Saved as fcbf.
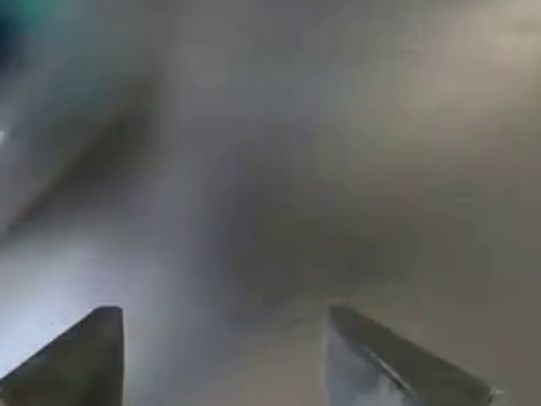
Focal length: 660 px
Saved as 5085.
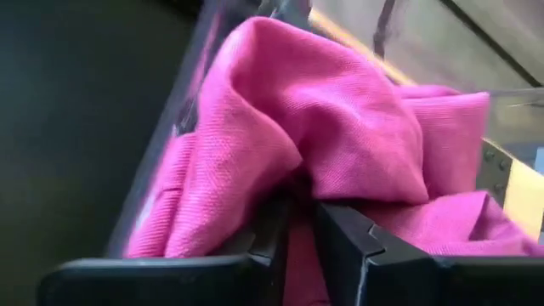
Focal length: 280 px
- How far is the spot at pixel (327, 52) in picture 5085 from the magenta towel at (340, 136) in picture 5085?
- ~28 mm
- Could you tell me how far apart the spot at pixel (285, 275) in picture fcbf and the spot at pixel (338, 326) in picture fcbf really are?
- ~74 mm
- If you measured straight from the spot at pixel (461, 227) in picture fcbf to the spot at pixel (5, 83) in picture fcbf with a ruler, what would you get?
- ~120 mm
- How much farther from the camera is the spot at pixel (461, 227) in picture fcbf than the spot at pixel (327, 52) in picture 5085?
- 87 mm
